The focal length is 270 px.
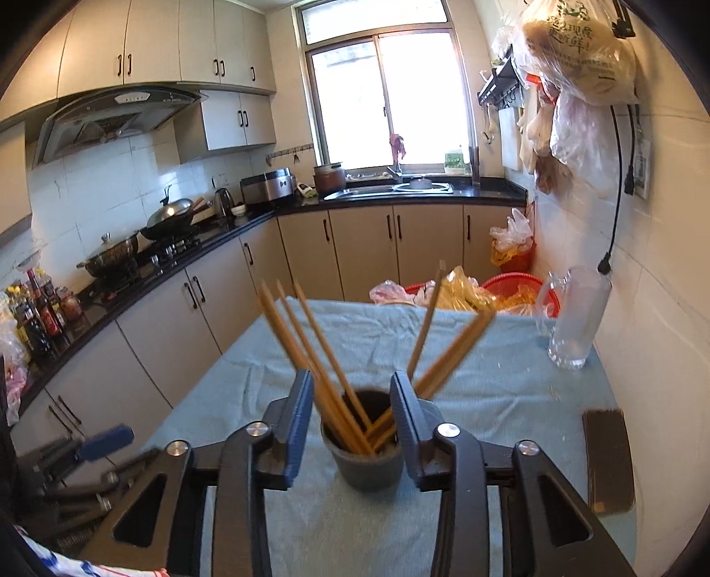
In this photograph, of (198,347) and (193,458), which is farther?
(198,347)

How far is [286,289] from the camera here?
1767mm

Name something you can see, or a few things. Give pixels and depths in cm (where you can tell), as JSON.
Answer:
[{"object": "cup", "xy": [365, 462], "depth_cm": 20.1}, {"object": "chopsticks", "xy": [310, 350]}, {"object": "clear glass mug", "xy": [572, 320]}]

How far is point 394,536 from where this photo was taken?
20.1 centimetres

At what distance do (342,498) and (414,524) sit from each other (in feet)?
0.28

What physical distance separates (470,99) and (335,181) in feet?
3.64

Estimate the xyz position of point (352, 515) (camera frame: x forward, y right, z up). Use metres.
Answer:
(0.229, 0.003, -0.222)

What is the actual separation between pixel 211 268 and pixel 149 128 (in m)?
1.02

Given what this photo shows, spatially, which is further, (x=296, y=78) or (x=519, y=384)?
(x=296, y=78)

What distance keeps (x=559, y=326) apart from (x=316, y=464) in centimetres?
41.3

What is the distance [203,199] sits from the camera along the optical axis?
1.12 metres

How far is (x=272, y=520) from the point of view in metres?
0.23

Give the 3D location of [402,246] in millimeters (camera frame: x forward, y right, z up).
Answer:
(1438, 283, 330)

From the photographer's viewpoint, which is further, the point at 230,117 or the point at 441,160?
the point at 441,160

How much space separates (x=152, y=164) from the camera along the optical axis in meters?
1.14

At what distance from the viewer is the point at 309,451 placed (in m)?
0.31

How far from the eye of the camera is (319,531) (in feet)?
0.70

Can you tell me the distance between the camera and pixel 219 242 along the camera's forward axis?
1.18 m
